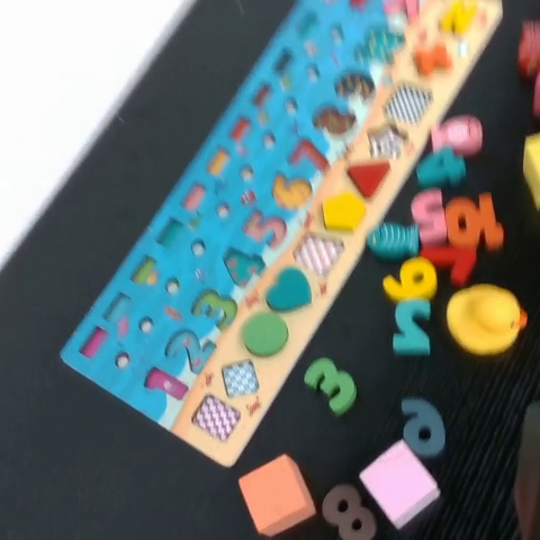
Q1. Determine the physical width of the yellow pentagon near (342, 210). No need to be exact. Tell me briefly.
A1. About 35 mm across.

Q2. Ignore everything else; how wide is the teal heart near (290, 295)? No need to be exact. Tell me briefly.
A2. About 36 mm.

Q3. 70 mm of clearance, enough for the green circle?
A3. yes

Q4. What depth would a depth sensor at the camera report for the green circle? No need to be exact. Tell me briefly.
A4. I'd say 527 mm.

